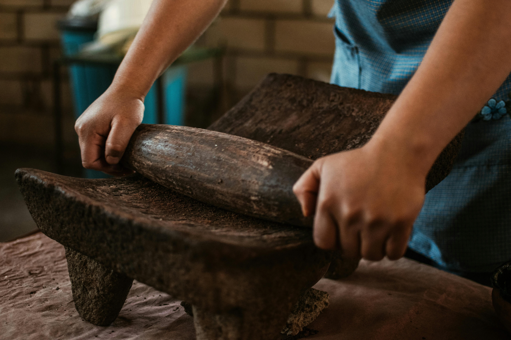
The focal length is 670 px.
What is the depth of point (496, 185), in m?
0.993
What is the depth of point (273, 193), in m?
0.770
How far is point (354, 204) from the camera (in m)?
0.666
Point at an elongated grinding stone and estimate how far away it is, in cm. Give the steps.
Location: (221, 169)
Edges: (129, 142), (311, 220)
Apparent size = sqrt((311 - 129)^2 + (220 - 142)^2) = 198 px
True size ≈ 24.0 cm
Distance from the camera = focal length * true size / apparent size = 670 * 24.0 / 198 = 81.2 cm
